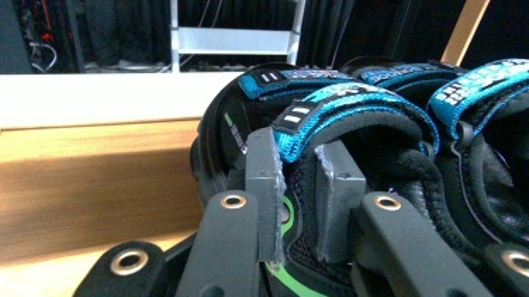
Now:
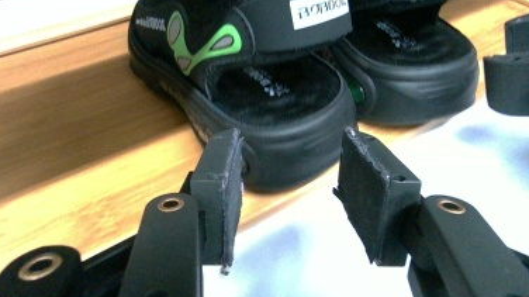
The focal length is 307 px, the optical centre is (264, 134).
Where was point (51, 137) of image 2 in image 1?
[86, 210]
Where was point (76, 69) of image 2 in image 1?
[125, 153]
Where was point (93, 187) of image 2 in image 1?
hidden
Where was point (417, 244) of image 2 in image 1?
on the gripper
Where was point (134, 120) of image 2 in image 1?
[160, 212]
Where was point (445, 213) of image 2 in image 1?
on the gripper
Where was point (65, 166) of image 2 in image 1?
[90, 241]
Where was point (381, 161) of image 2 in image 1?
on the gripper
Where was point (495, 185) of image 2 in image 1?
out of view
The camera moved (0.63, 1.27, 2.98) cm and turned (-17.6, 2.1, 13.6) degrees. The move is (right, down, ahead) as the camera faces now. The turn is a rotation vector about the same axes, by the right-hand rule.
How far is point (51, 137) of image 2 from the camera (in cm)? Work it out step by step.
In image 1: (86, 210)
Lens distortion: small
Corrected for the turn = (86, 210) rotated by (17.6, -2.1, -13.6) degrees = (91, 155)
Disparity in x = 91 − 51 = 40 px
Pixels from centre = 91 − 264 = -173 px
Depth = (focal length × move right − pixels from centre × move ahead) / disparity = (307 × 0.63 − (-173) × 2.98) / 40 = (193.41 − (-515.54)) / 40 = 708.95 / 40 = 17.7 cm
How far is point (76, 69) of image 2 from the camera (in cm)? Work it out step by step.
In image 1: (125, 153)
Lens distortion: small
Corrected for the turn = (125, 153) rotated by (17.6, -2.1, -13.6) degrees = (107, 93)
Disparity in x = 107 − 76 = 31 px
Pixels from centre = 107 − 264 = -157 px
Depth = (focal length × move right − pixels from centre × move ahead) / disparity = (307 × 0.63 − (-157) × 2.98) / 31 = (193.41 − (-467.86)) / 31 = 661.27 / 31 = 21.3 cm
